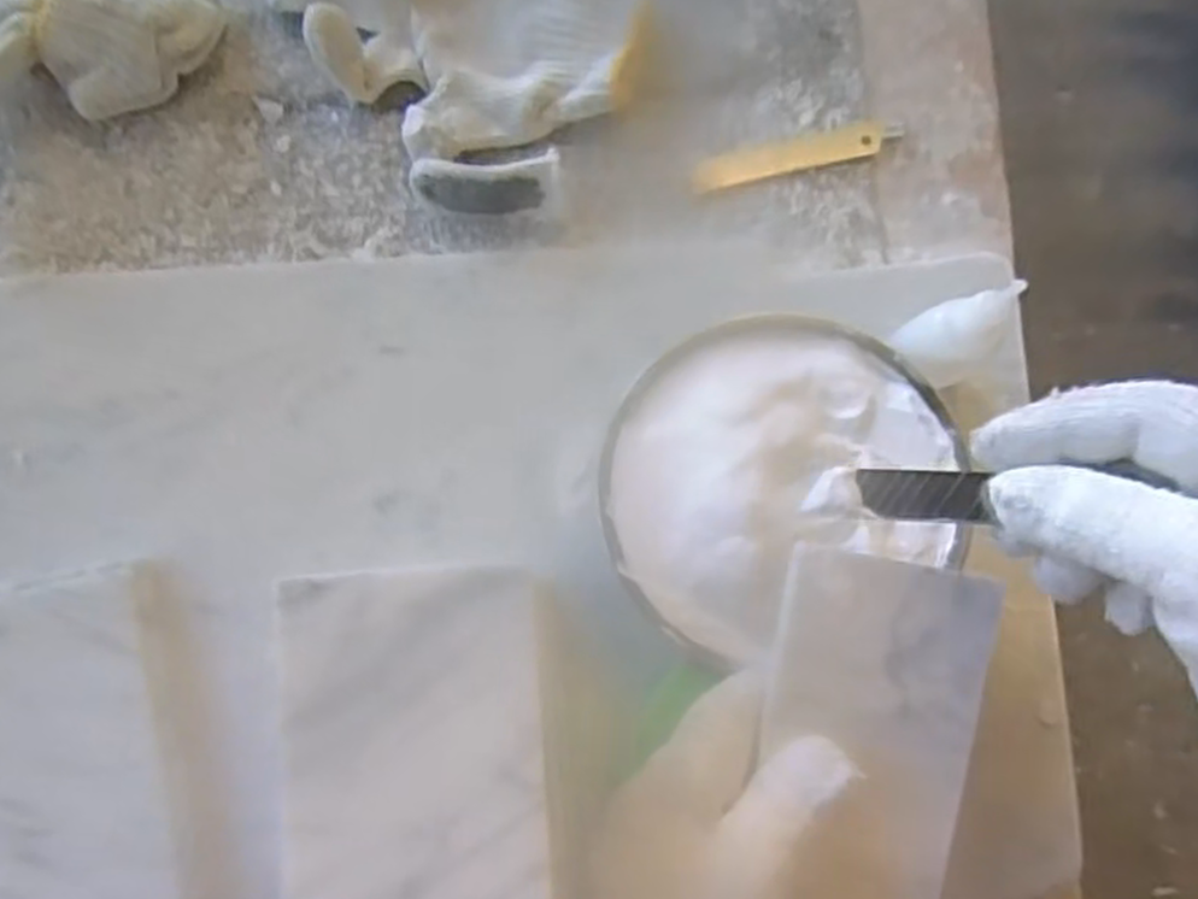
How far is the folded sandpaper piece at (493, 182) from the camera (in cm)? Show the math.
Opposite edges: (411, 188), (559, 174)
Actual size ≈ 6.9 cm
Size in the image = √((559 - 411)² + (188 - 174)²) = 149 px
Focal length ≈ 900 px
Distance from the camera = focal length × actual size / size in the image = 900 × 6.9 / 149 = 41.7 cm
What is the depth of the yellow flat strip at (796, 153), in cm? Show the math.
Opposite edges: (690, 178), (901, 132)
Actual size ≈ 10.5 cm
Size in the image = √((901 - 690)² + (178 - 132)²) = 216 px
Distance from the camera = focal length × actual size / size in the image = 900 × 10.5 / 216 = 43.8 cm
